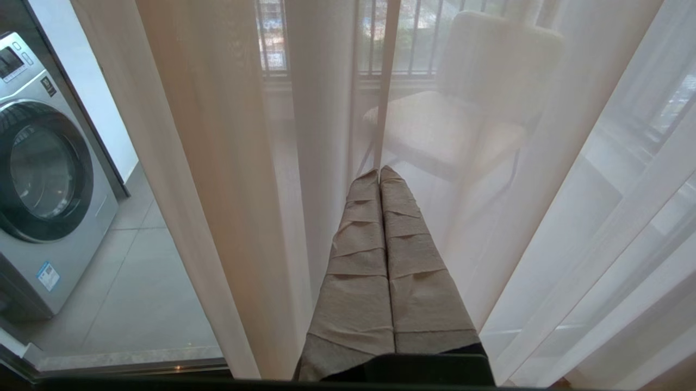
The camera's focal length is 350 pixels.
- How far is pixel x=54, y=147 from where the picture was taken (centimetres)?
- 124.9 cm.
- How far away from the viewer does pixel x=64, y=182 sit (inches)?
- 50.8 in.
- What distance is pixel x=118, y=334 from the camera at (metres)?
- 1.261 m.
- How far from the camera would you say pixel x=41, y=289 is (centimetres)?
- 119.9 cm.
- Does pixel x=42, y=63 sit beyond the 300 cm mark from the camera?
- No.
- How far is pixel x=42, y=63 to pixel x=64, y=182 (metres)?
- 0.431 m.
